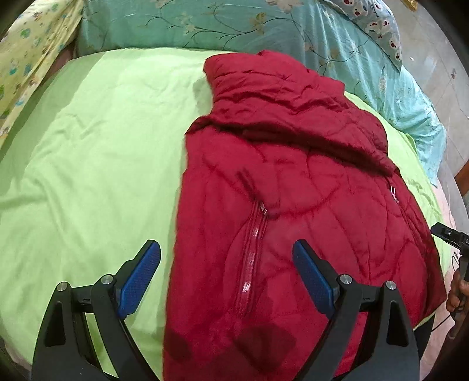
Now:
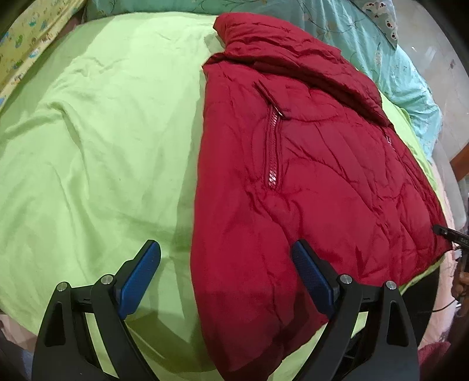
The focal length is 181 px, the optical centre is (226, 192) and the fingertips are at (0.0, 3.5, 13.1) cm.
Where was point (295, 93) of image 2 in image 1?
[289, 170]
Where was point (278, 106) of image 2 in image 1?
[264, 203]
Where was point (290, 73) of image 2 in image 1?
[285, 139]
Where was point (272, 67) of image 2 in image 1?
[264, 135]
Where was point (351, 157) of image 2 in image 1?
[344, 246]
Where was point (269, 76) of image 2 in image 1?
[260, 147]
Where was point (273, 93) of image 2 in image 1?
[260, 185]
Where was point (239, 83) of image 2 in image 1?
[221, 174]
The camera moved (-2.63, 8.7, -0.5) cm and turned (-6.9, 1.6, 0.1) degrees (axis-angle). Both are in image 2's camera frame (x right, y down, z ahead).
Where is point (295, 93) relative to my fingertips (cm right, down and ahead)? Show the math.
Same point in image 1: (289, 170)
Lens distortion: too large to triangulate
Depth ~ 21.6 cm
Right of the camera ~ 9.9 cm
Down from the camera ~ -14.1 cm
From the fingertips = (right, down, depth) - fingertips = (9.9, -14.1, 21.6) - (0.0, 3.5, 13.1) = (9.9, -17.6, 8.5) cm
Between the fingers? no
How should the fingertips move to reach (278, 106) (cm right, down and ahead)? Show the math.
Same point in image 1: (264, 203)
Lens distortion: too large to triangulate
Depth ~ 18.3 cm
Right of the camera ~ 5.9 cm
Down from the camera ~ -9.7 cm
From the fingertips = (right, down, depth) - fingertips = (5.9, -9.7, 18.3) - (0.0, 3.5, 13.1) = (5.9, -13.2, 5.2) cm
Between the fingers? no
